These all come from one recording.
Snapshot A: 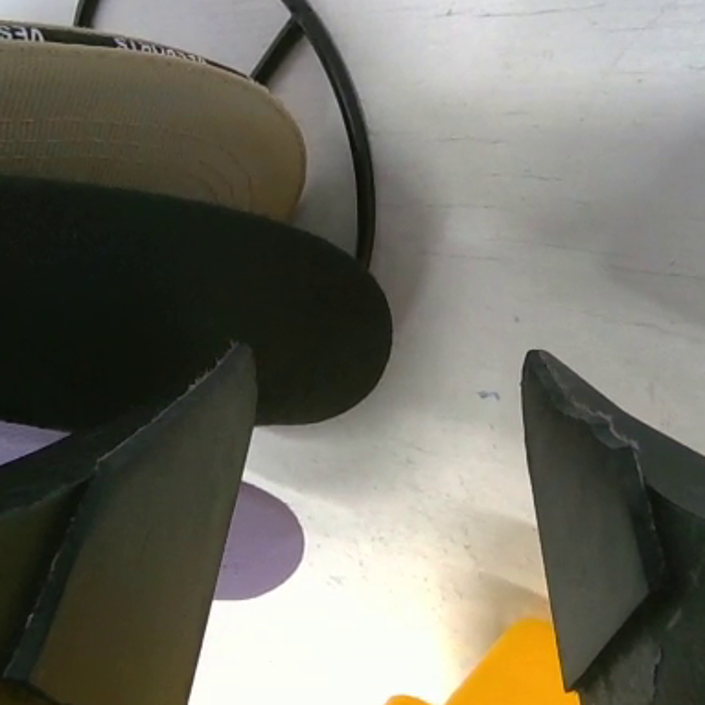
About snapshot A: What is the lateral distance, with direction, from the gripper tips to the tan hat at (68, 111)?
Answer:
5.6 centimetres to the left, more or less.
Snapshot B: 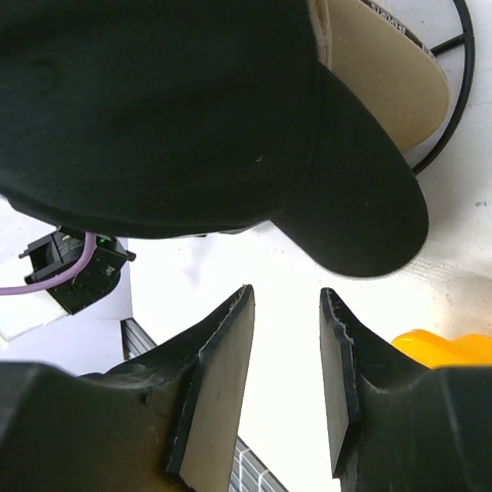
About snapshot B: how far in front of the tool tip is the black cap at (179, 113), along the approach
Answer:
About 3.7 centimetres along the axis.
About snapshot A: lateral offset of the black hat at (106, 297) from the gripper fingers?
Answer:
Maybe 5.2 centimetres to the left.
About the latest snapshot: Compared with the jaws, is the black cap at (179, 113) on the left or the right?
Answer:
Looks like left.
